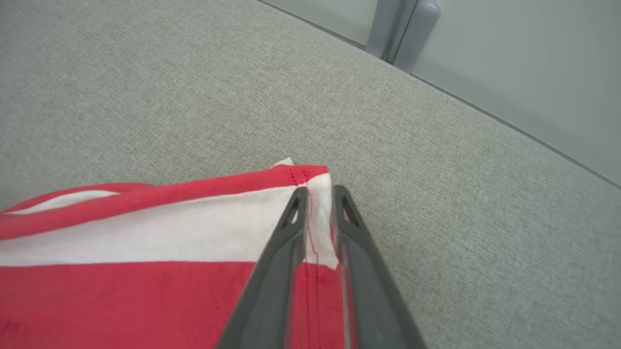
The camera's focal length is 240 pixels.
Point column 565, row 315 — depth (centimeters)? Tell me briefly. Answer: Relative to the camera, point column 565, row 315 sits at a depth of 15.5 centimeters.
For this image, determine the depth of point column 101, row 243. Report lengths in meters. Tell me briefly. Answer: Point column 101, row 243 is at a depth of 0.145 meters.
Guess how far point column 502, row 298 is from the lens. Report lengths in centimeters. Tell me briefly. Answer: The range from the camera to point column 502, row 298 is 15.6 centimeters.
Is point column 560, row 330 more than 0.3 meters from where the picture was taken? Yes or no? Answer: No
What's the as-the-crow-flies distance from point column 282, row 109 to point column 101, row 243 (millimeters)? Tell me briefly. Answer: Measured point to point, point column 282, row 109 and point column 101, row 243 are 152 millimeters apart.
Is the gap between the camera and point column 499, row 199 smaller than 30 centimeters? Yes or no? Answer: Yes
